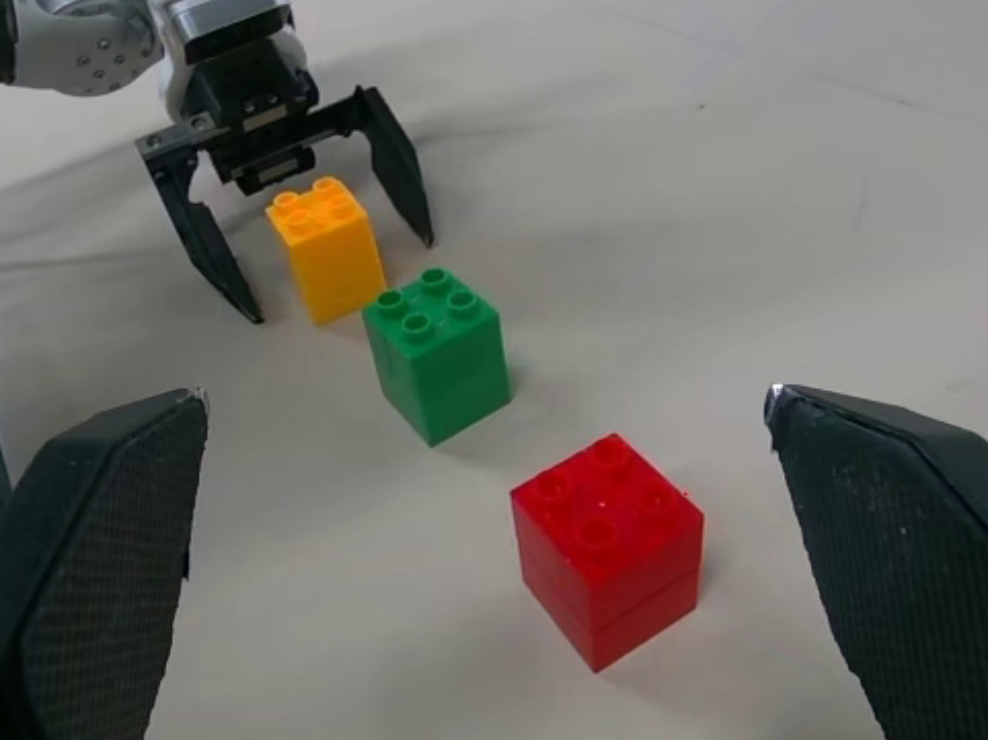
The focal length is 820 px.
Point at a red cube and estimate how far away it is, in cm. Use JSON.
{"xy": [609, 547], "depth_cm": 16.3}
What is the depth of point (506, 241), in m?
0.314
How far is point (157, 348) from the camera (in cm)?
30.6
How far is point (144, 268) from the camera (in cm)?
35.1
